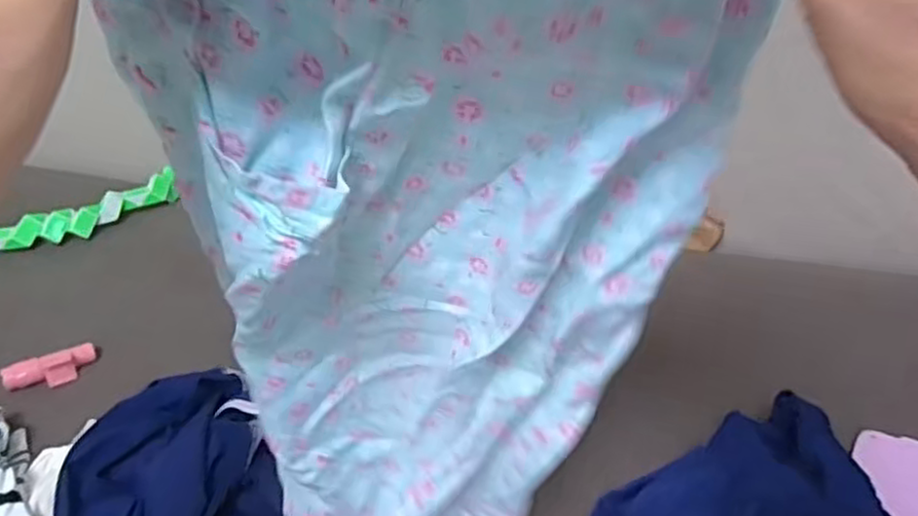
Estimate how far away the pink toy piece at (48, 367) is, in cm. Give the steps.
Endpoints: (1, 384), (98, 357)
Physical size ≈ 10.5 cm
Size in pixels = √((98 − 1)² + (384 − 357)²) = 101 px
Focal length ≈ 710 px
Depth = focal length × physical size / size in pixels = 710 × 10.5 / 101 = 73.8 cm
